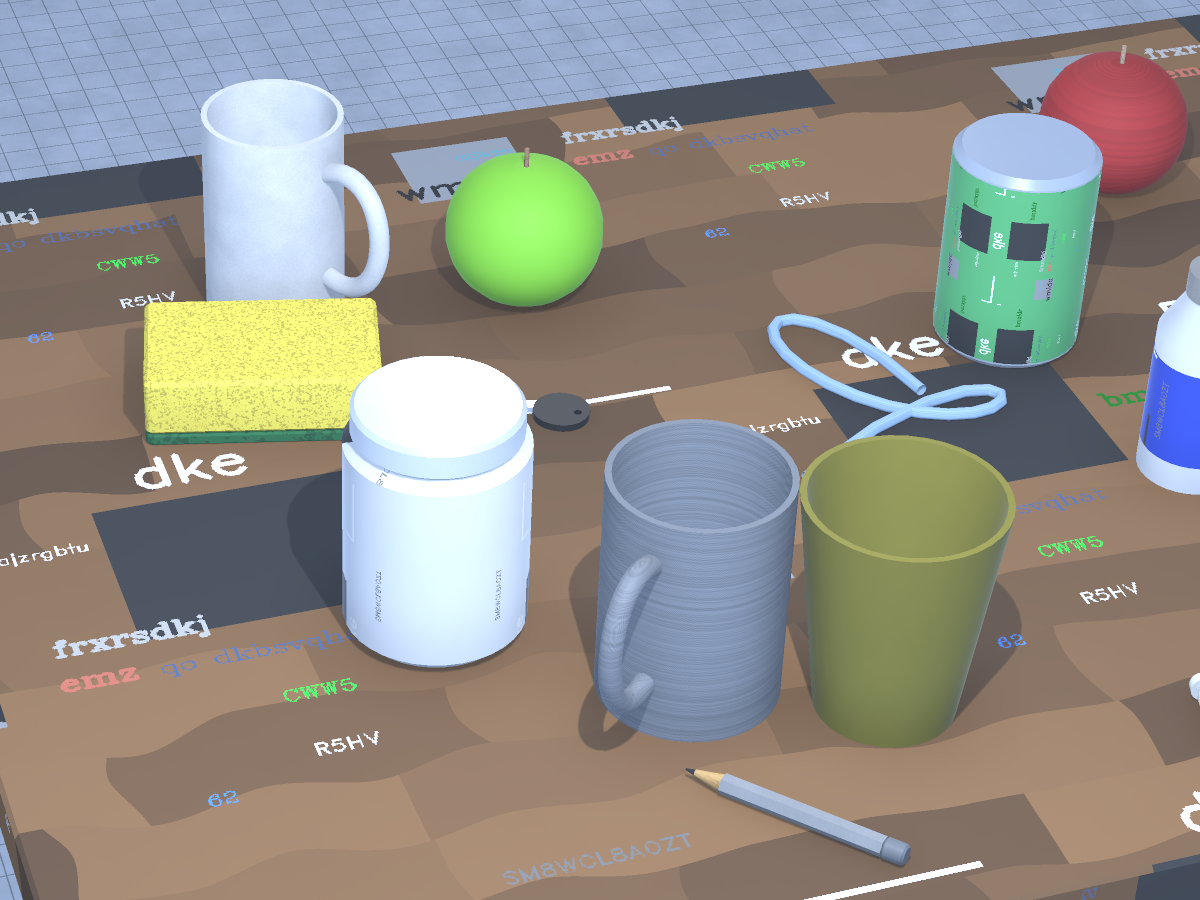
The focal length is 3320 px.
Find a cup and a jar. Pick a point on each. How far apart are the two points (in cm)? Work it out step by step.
Cup: pixel (896, 607), depth ~ 137.5 cm
Jar: pixel (436, 511), depth ~ 140.7 cm
Offset across the image ~ 19.6 cm
Depth offset = 140.7 - 137.5 = 3.2 cm
Total distance = sqrt(offset across the image**2 + depth offset**2) = sqrt(19.6**2 + 3.2**2) = 19.9 cm
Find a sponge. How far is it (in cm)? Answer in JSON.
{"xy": [255, 368], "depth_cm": 158.6}
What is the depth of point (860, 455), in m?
1.428
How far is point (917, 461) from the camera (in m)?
1.432
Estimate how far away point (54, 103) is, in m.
3.632
